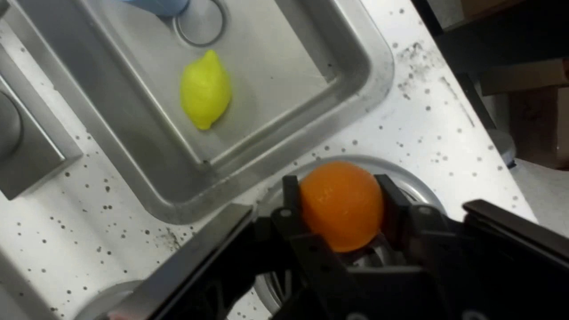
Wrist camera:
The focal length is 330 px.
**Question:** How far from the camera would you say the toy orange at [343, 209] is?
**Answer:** It's 0.146 m away.

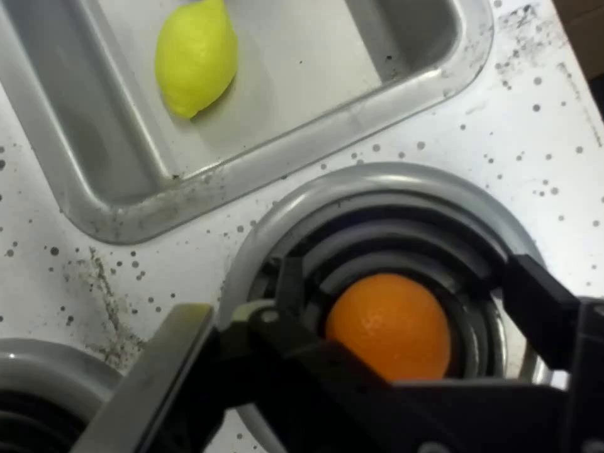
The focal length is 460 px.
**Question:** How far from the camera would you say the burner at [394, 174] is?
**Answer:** It's 0.188 m away.

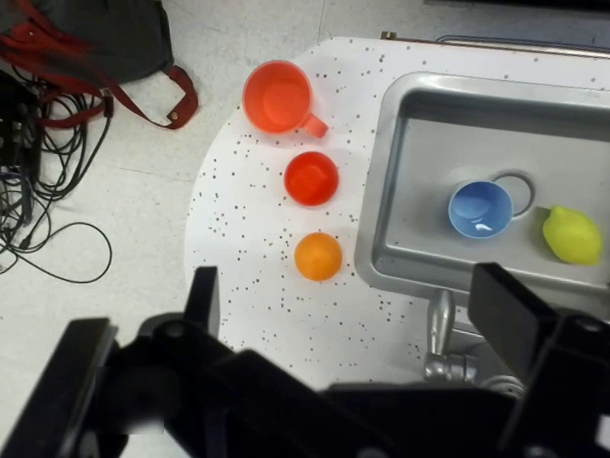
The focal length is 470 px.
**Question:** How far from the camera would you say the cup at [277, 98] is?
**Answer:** It's 0.385 m away.

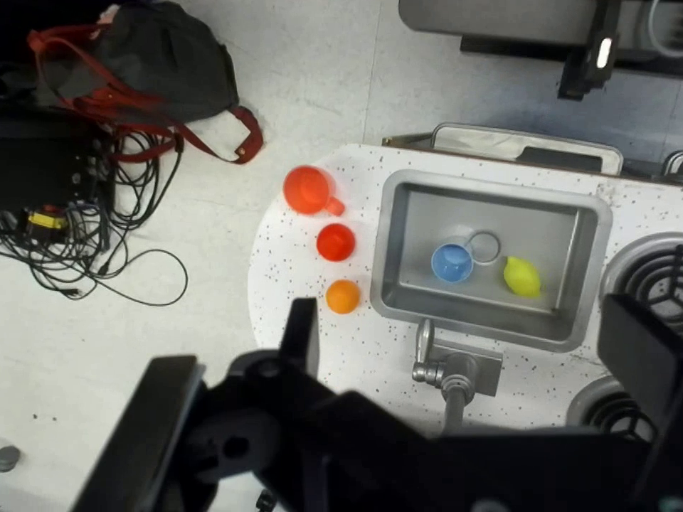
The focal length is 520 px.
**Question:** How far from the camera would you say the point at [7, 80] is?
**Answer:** It's 1.270 m away.

